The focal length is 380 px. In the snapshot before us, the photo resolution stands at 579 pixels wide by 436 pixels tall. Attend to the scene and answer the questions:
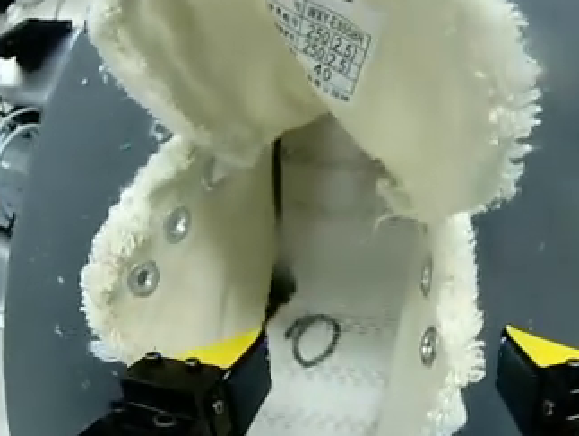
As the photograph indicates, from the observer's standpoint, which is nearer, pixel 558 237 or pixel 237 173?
pixel 237 173

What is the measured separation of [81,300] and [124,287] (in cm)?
13.6

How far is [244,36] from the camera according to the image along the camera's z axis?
0.08 m

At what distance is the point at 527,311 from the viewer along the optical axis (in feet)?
0.51

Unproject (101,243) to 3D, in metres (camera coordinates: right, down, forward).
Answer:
(-0.049, 0.007, 0.088)

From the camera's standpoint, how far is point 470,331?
70 millimetres

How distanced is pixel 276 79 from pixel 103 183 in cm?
15.2

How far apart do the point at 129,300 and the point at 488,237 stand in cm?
15.4

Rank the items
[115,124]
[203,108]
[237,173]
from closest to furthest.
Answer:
[203,108]
[237,173]
[115,124]

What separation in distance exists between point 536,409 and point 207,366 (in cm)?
8.2

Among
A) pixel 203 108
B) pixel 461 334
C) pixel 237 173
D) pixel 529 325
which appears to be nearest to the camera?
pixel 461 334

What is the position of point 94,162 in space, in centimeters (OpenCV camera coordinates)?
(-12.0, -3.1, 20.5)

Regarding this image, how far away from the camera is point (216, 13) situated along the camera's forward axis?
7.4 cm

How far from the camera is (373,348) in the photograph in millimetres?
157

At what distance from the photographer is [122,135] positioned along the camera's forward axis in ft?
0.67

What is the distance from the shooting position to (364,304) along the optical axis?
0.16 m

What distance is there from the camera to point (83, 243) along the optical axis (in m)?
0.20

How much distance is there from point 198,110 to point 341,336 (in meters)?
0.11

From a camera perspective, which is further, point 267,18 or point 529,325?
point 529,325

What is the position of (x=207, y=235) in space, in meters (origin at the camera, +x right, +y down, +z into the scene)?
(-0.027, 0.006, 0.119)

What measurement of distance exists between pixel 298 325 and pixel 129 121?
0.15m

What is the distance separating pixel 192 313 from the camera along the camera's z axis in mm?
119

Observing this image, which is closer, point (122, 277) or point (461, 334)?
point (461, 334)
